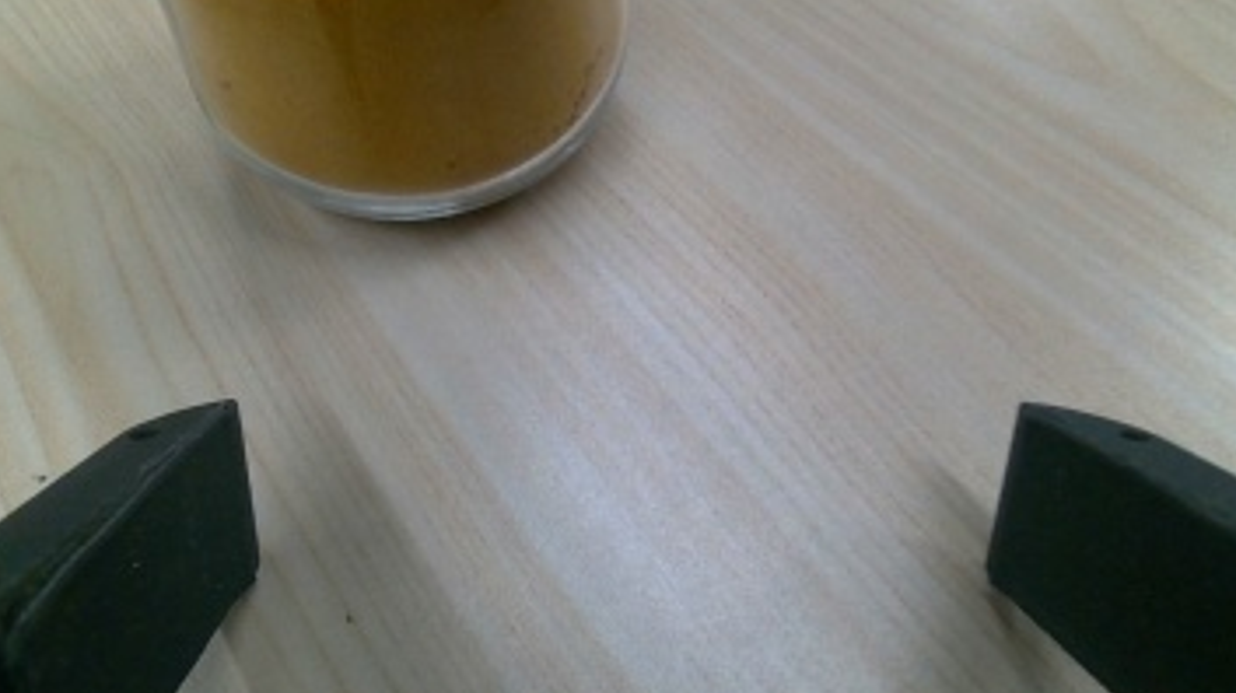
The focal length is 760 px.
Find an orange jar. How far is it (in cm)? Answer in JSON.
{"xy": [407, 78], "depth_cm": 13.0}
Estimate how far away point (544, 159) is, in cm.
15.6
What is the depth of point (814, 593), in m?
0.124
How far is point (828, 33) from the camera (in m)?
0.193
